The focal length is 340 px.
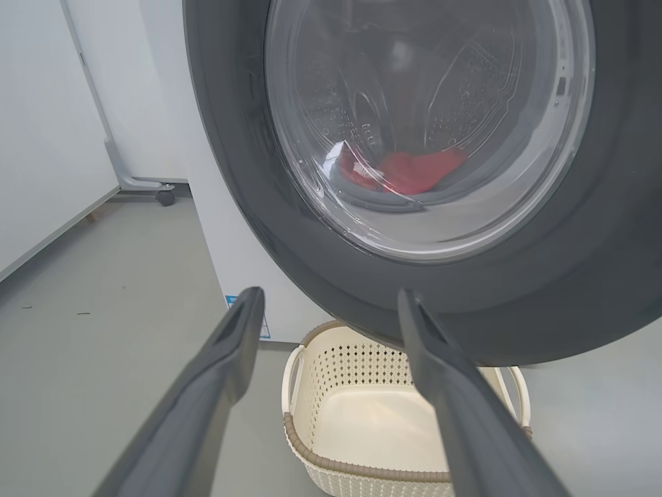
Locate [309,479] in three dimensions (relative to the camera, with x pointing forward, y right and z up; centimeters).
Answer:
(42.5, -2.8, -30.3)

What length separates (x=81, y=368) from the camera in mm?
588

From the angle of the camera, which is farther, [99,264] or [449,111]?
[99,264]

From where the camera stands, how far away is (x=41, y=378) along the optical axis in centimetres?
57.5

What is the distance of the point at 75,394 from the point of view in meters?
0.545

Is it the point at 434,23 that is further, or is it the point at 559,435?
the point at 559,435

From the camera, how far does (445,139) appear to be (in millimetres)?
403

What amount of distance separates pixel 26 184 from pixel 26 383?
0.505 metres

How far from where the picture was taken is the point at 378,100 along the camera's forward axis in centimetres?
39.1

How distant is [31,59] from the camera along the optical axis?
0.809 meters

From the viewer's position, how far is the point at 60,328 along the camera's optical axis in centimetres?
67.4

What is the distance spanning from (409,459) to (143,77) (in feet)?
3.606

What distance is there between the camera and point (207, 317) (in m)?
0.671

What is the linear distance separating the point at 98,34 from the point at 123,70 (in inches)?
3.72

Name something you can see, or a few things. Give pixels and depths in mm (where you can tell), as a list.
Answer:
- door glass [426,125]
- basket [372,421]: 479 mm

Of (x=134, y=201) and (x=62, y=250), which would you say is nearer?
(x=62, y=250)

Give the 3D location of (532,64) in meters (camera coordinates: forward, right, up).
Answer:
(0.337, 0.203, 0.186)

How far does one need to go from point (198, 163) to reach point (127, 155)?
843mm
